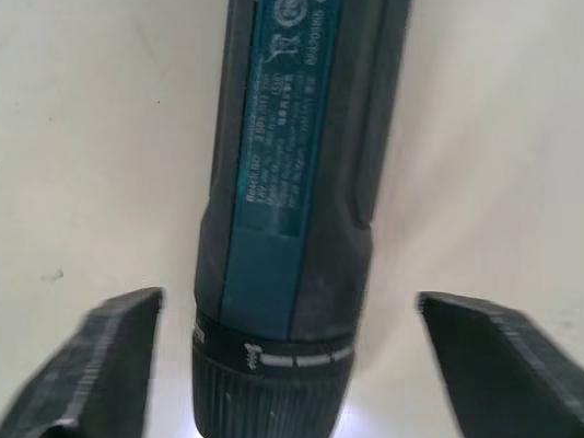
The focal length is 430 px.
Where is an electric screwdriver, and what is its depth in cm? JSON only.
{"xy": [312, 59], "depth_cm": 7.4}
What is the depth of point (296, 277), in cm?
8.2
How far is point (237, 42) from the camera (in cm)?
7.9
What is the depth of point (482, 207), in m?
0.10
